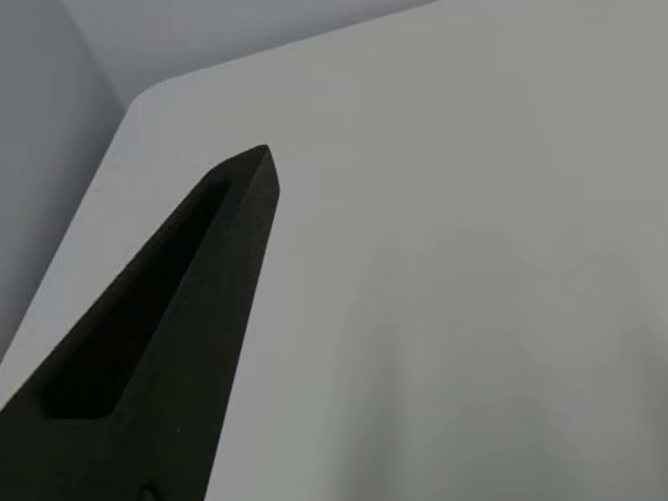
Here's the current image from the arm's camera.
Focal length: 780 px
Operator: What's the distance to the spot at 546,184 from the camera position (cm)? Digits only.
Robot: 38.1
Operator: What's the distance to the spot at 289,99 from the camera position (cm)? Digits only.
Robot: 55.2
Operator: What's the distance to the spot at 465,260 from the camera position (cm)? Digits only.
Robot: 36.3
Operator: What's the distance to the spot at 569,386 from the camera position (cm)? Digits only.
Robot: 28.7
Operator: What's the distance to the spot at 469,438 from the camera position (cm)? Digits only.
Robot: 29.0
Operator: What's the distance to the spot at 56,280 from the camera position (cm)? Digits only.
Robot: 47.9
